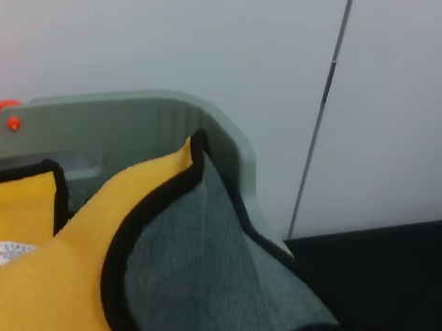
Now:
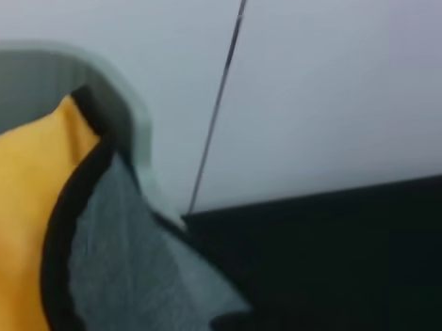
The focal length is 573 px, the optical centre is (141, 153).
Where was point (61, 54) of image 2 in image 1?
[176, 100]
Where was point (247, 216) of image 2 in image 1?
[344, 246]
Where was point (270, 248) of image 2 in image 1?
[368, 277]
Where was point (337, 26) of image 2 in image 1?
[430, 67]
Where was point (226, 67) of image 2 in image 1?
[322, 106]
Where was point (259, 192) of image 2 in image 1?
[356, 223]
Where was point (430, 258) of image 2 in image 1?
out of view
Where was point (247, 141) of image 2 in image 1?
[343, 174]
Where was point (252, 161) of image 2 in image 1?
[348, 193]
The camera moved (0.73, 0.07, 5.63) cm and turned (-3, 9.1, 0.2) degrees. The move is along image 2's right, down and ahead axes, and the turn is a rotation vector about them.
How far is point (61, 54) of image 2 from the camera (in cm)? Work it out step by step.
Same point in image 1: (176, 100)
Lens distortion: small
With the camera's turn undone = (176, 100) rotated by (3, -9.1, -0.2) degrees = (84, 69)
Disparity in x = 84 − 61 = 23 px
Pixels from centre = 84 − 141 = -57 px
Depth = (focal length × move right − pixels from centre × move ahead) ÷ disparity = (573 × 0.73 − (-57) × 5.63) ÷ 23 = (418.29 − (-320.91)) ÷ 23 = 739.2 ÷ 23 = 32.1 cm
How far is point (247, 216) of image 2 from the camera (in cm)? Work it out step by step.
Same point in image 1: (344, 246)
Lens distortion: small
With the camera's turn undone = (344, 246) rotated by (3, -9.1, -0.2) degrees = (245, 212)
Disparity in y = 212 − 216 = -4 px, too small to triangulate
Depth ≈ 52.8 cm
